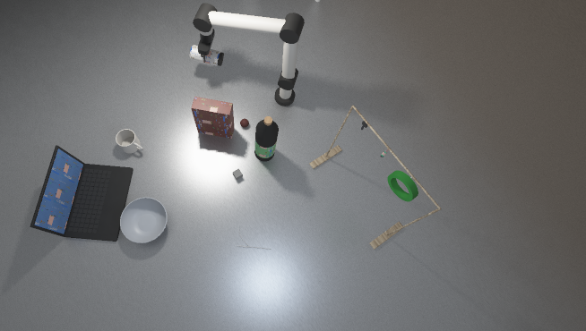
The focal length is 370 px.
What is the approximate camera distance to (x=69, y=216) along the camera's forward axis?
142.9 cm

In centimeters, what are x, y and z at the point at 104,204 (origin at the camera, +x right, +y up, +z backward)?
(-76.6, -15.9, -146.6)

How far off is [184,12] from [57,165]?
3.262ft

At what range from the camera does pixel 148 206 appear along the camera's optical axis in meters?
1.481

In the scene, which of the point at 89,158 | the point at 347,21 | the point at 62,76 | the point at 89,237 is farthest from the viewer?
the point at 347,21

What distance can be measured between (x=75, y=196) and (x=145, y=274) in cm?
43.7

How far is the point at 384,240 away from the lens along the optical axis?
5.095 ft

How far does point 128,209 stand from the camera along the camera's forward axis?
4.735ft

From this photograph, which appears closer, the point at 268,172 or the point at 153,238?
the point at 153,238

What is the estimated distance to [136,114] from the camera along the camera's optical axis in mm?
1631

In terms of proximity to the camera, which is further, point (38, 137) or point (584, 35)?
point (584, 35)

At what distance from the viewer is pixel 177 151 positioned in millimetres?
1593

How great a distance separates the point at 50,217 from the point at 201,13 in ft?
3.074

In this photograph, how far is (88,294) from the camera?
1.357 metres

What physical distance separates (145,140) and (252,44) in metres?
0.709

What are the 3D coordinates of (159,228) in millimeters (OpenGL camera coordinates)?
(-535, -252, -1460)

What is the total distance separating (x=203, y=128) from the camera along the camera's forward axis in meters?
1.582
